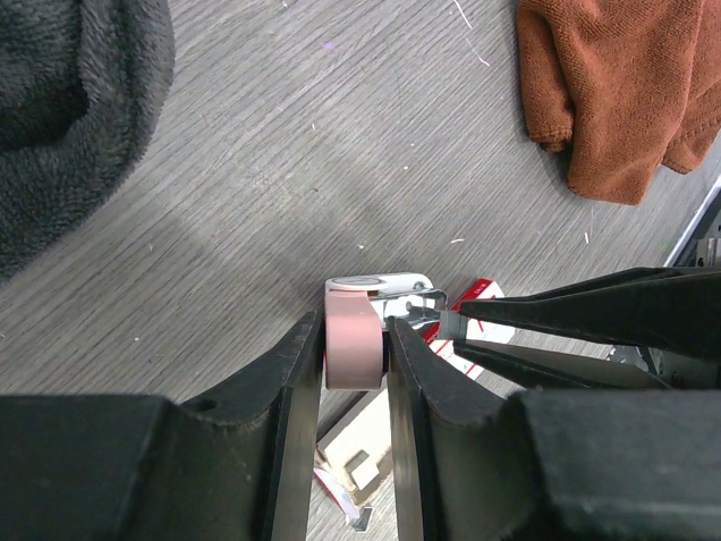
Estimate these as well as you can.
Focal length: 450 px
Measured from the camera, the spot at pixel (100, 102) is 9 cm away.
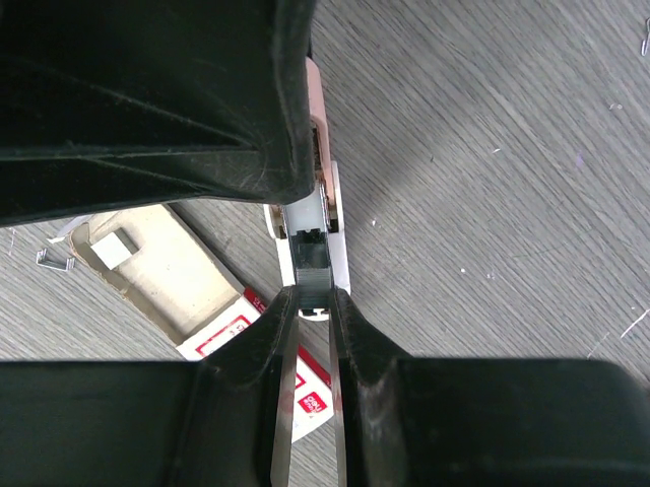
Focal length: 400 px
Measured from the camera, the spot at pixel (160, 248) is 16 cm away.
